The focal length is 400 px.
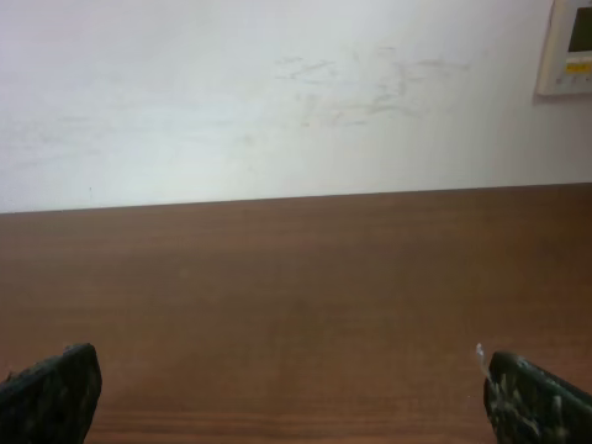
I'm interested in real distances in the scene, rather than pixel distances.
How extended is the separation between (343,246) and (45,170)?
49.0 cm

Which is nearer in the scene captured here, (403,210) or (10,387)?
(10,387)

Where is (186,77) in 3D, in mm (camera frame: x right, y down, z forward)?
(-154, -205, 565)

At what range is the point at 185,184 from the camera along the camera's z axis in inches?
25.21

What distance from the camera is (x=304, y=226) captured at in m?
0.560

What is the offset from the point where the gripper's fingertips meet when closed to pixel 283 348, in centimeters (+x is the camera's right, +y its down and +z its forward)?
(-1.1, 7.8, 26.3)

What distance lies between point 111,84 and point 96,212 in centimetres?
20.5

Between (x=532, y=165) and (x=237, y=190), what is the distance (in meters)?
0.462

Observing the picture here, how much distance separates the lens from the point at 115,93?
1.891ft

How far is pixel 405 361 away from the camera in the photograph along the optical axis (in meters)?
0.336

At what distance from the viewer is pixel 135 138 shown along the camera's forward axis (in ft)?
1.992

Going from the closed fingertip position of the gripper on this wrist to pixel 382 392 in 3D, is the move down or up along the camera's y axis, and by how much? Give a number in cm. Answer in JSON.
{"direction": "down", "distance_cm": 9.8}

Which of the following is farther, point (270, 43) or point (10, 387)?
point (270, 43)

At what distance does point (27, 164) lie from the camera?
2.065ft

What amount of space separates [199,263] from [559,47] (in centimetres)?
54.7

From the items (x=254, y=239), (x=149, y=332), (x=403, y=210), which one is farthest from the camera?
(x=403, y=210)

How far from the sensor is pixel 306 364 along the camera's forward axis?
13.39 inches

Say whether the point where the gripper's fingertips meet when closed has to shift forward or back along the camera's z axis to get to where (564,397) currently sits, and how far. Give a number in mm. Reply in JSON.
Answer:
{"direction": "back", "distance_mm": 23}

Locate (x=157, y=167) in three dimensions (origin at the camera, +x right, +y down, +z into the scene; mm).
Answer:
(-218, -86, 628)

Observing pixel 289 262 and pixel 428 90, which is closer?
pixel 289 262

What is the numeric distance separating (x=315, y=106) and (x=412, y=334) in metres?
0.355

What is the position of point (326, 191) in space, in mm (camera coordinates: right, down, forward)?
(49, -48, 642)

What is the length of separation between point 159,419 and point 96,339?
0.414 feet

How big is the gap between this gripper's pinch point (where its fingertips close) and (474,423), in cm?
25.1

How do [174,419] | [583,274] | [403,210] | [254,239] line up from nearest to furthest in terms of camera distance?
[174,419], [583,274], [254,239], [403,210]

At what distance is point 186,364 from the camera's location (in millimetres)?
349

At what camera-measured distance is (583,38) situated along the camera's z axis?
517mm
